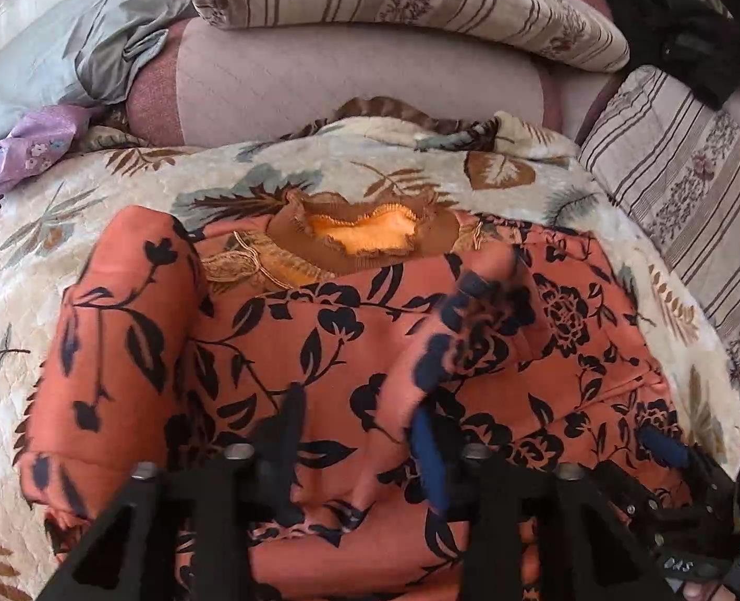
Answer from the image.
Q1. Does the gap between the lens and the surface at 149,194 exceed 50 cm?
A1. nope

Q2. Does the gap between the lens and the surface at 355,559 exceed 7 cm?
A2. yep

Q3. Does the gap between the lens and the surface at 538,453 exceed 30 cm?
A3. nope

